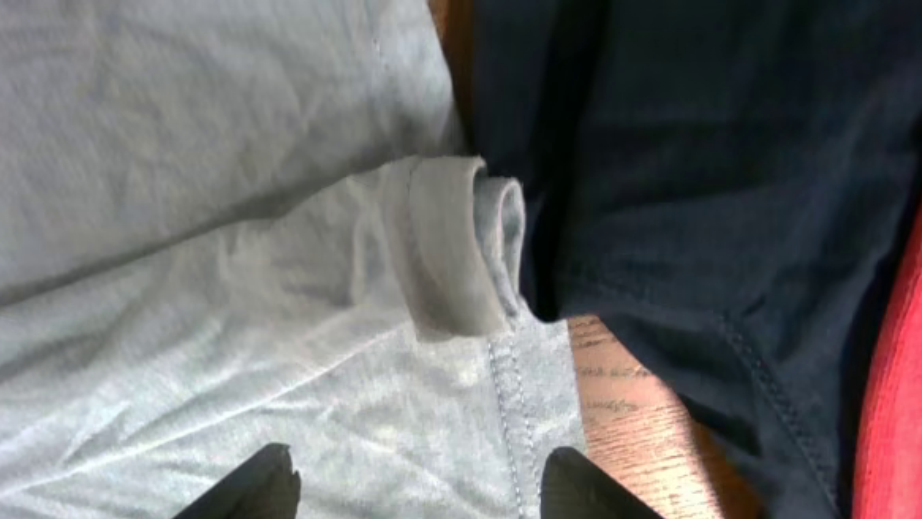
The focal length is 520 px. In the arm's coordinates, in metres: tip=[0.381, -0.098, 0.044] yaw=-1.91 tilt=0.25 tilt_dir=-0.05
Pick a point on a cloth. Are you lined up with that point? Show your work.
Cloth: at (698, 127)
Going straight down, the gripper lands at: (432, 368)
Offset right in the picture: about 0.055 m
Offset up in the picture: about 0.064 m
Picture right, in the arm's axes = (cos(yaw), sin(yaw)) = (cos(-1.91), sin(-1.91)) = (-0.333, -0.943)
Picture up, in the arm's axes = (-sin(yaw), cos(yaw)) = (0.943, -0.333)
Move = offset right * picture right + offset up * picture up = 0.055 * (-0.333, -0.943) + 0.064 * (0.943, -0.333) = (0.042, -0.073) m
New position = tip + move = (0.381, -0.098) + (0.042, -0.073) = (0.423, -0.171) m
Length of the move = sqrt(0.042^2 + (-0.073)^2) = 0.084 m
Lined up (within 0.02 m)? 0.084 >= 0.02, so no
